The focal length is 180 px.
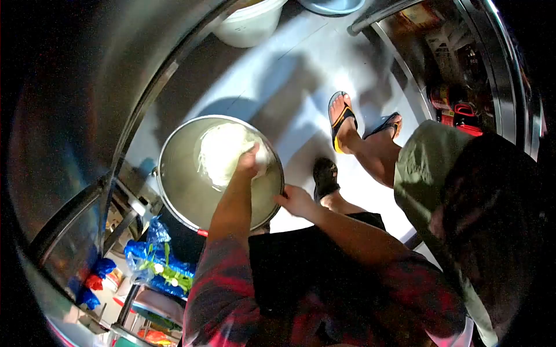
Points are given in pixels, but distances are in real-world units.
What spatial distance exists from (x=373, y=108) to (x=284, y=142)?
449 mm

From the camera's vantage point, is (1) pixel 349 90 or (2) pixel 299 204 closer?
(2) pixel 299 204

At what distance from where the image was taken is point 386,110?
69.3 cm

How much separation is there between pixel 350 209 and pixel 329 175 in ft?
0.602

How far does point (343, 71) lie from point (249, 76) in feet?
1.277

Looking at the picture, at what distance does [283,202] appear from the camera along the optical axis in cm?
44.3

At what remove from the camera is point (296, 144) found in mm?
734

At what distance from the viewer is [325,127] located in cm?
71.1

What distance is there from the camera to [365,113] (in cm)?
70.5

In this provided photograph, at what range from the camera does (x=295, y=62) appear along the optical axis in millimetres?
590

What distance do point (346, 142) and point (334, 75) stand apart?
11.28 inches

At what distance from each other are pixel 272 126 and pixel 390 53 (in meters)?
0.695

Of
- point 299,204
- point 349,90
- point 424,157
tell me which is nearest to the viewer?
point 424,157

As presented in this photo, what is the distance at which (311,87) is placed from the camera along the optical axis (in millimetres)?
641

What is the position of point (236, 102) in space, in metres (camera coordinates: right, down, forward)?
(-0.174, -0.292, 0.643)

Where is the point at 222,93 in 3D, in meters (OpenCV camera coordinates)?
(-0.233, -0.333, 0.631)

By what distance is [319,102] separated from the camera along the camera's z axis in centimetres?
66.8

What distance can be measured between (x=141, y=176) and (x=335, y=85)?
1.032 m

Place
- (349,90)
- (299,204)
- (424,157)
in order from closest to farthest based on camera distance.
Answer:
1. (424,157)
2. (299,204)
3. (349,90)

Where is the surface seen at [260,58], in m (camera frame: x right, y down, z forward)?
(-0.076, -0.464, 0.583)

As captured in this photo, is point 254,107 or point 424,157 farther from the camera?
point 254,107

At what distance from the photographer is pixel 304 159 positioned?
0.743 metres
